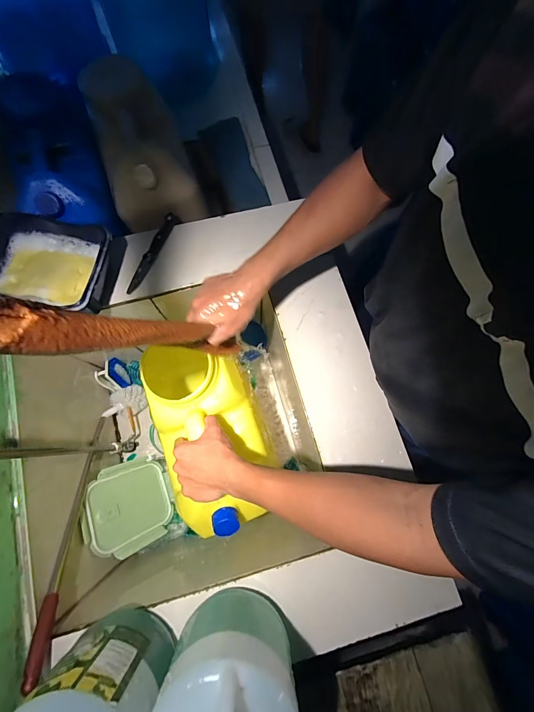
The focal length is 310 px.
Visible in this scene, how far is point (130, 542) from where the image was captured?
0.67 metres

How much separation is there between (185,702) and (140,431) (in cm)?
65.7

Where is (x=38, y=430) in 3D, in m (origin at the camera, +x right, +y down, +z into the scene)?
(-0.510, 0.165, 0.698)

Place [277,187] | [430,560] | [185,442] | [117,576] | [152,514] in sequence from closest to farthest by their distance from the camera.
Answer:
[430,560] < [185,442] < [117,576] < [152,514] < [277,187]

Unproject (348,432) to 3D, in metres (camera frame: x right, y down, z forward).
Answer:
(0.136, 0.129, 0.524)

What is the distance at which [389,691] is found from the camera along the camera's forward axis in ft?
1.64

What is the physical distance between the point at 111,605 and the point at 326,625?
414 mm

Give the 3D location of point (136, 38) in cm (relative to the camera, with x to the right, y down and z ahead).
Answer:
(-35.5, -86.1, 84.9)

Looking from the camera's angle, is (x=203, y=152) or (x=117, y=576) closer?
(x=117, y=576)

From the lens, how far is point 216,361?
1.668 feet

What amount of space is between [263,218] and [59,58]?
0.76 metres

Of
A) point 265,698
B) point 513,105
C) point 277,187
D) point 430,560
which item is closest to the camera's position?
point 513,105

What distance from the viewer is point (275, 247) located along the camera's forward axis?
415 mm

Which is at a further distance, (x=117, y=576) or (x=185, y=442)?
(x=117, y=576)

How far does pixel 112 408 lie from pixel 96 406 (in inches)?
1.70

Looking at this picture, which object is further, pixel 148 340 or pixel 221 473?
pixel 221 473

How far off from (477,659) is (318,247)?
0.70 metres

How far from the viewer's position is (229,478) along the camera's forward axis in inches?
15.71

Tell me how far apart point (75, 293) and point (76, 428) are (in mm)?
396

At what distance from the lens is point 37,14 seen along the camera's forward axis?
714 mm

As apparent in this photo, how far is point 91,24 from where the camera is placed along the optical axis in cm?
77.0

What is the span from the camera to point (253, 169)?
877 mm

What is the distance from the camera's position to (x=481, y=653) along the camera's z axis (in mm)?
520
